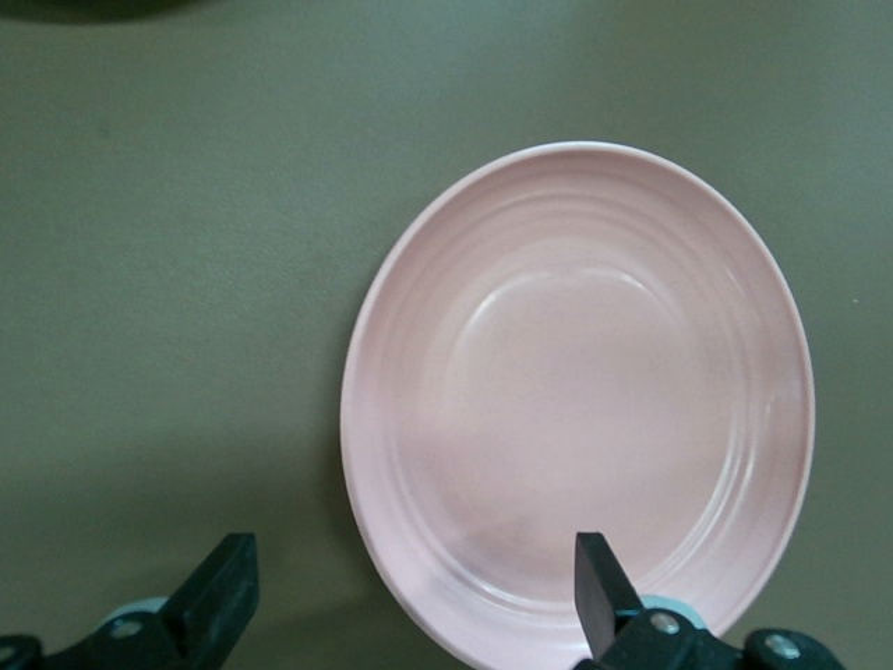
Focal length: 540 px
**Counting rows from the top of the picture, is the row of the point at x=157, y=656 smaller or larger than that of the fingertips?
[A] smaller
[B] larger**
[B]

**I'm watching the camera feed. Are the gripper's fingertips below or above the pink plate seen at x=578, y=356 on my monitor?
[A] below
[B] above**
[A]

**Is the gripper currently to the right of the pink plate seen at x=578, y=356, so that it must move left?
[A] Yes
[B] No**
[B]

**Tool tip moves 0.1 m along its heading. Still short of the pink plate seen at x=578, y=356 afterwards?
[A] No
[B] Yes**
[A]

